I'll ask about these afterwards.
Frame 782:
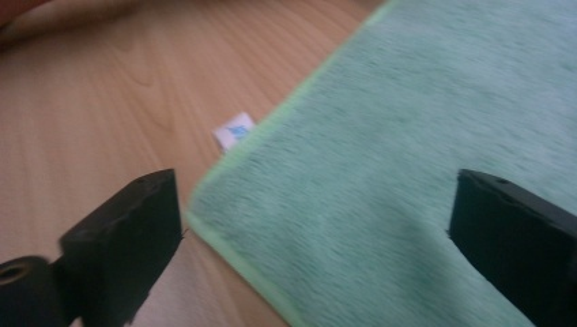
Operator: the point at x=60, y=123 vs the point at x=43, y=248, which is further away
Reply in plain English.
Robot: Between the point at x=43, y=248 and the point at x=60, y=123, the one that lies farther from the camera is the point at x=60, y=123.
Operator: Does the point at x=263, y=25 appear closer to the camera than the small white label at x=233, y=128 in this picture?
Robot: no
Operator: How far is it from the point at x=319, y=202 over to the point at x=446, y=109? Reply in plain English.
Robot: Between the point at x=319, y=202 and the point at x=446, y=109, the distance is 7.9 cm.
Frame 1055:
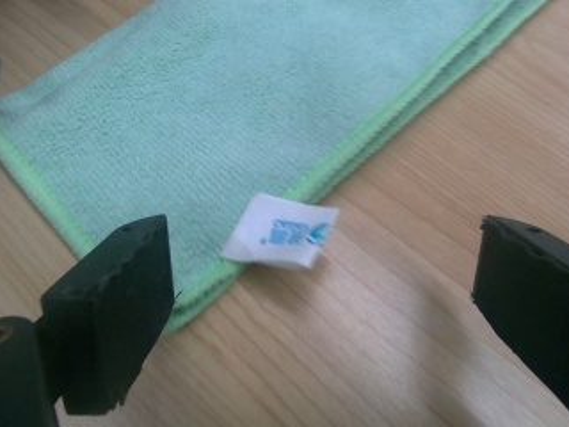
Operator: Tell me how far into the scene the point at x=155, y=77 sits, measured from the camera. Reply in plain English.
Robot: From where the picture was taken, the point at x=155, y=77 is about 16.3 cm away.
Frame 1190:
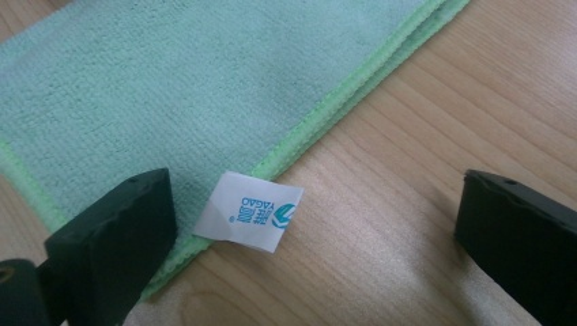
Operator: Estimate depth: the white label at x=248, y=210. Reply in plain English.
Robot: The camera sees the white label at x=248, y=210 at a depth of 9.3 cm.
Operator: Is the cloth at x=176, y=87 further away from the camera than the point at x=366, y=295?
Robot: yes
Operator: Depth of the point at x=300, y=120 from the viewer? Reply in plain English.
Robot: Measured from the camera, the point at x=300, y=120 is 11.2 cm away.
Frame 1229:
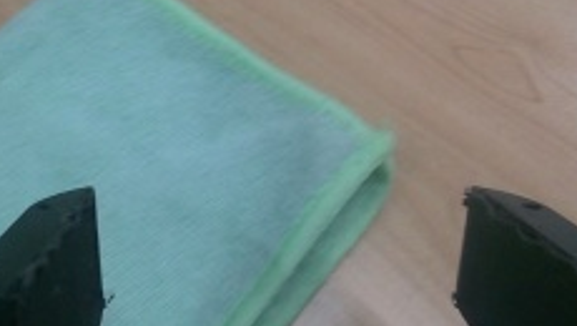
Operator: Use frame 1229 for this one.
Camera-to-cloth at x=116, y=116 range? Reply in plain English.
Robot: The camera is separated from the cloth at x=116, y=116 by 16.2 cm.
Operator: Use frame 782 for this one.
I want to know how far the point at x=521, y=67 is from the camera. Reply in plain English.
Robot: The point at x=521, y=67 has a depth from the camera of 15.1 cm.
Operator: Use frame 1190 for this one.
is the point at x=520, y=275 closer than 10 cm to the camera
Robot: yes
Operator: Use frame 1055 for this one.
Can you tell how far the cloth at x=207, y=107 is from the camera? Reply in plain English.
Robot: The cloth at x=207, y=107 appears at a camera distance of 15.4 cm.
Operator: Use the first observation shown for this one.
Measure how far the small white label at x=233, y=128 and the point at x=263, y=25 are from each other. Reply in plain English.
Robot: A string stretched from the small white label at x=233, y=128 to the point at x=263, y=25 would measure 8.0 cm.
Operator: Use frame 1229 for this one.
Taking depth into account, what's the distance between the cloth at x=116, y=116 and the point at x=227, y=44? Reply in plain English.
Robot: The point at x=227, y=44 lies at a distance from the cloth at x=116, y=116 of about 4.2 cm.
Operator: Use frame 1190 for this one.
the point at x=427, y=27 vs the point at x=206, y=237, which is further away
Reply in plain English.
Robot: Ranking the point at x=427, y=27 and the point at x=206, y=237 by depth, the farther comes out as the point at x=427, y=27.
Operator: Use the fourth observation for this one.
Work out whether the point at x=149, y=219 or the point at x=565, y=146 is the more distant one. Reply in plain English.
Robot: Between the point at x=149, y=219 and the point at x=565, y=146, the one lying at greater depth is the point at x=565, y=146.
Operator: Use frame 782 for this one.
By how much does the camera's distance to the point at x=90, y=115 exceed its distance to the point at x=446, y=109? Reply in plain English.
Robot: From the camera, the point at x=90, y=115 is more distant than the point at x=446, y=109 by 2.9 cm.
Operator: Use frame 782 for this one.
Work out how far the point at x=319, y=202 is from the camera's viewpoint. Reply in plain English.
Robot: The z-distance from the camera to the point at x=319, y=202 is 13.2 cm.
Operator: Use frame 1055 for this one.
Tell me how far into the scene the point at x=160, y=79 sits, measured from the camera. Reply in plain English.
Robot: The point at x=160, y=79 sits 16.3 cm from the camera.
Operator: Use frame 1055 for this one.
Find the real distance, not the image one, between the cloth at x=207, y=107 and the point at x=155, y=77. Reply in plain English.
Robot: Straight-line distance, the cloth at x=207, y=107 to the point at x=155, y=77: 2.9 cm.
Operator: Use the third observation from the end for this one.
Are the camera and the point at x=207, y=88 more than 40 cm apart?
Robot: no
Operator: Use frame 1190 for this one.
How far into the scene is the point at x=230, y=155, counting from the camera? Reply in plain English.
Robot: The z-distance from the camera to the point at x=230, y=155 is 10.7 cm.
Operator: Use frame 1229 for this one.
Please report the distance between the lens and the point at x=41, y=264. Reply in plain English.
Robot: The point at x=41, y=264 sits 6.9 cm from the camera.
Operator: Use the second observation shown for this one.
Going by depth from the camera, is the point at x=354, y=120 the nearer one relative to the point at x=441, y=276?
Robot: no
